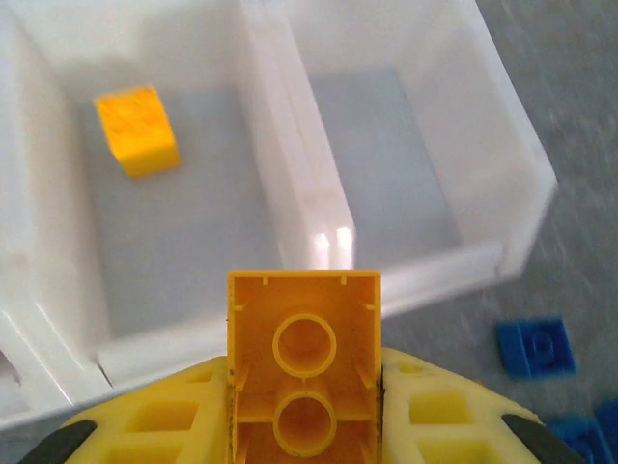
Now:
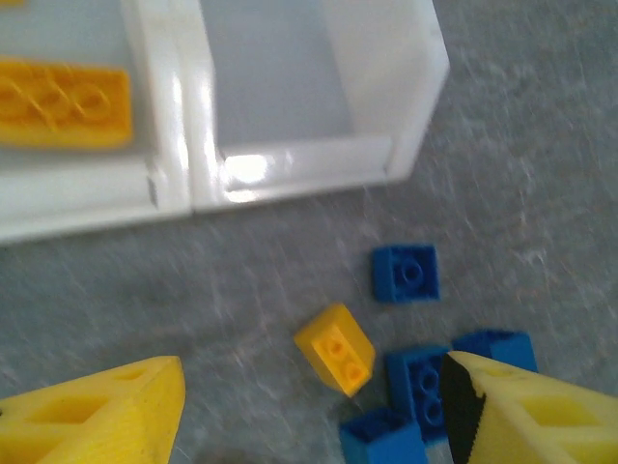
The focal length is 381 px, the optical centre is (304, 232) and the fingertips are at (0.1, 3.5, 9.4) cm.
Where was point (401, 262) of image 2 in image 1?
[531, 336]
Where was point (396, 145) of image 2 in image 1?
[507, 248]
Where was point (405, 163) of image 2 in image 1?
[518, 261]
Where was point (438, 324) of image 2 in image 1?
[576, 393]
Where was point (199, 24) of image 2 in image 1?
[339, 192]
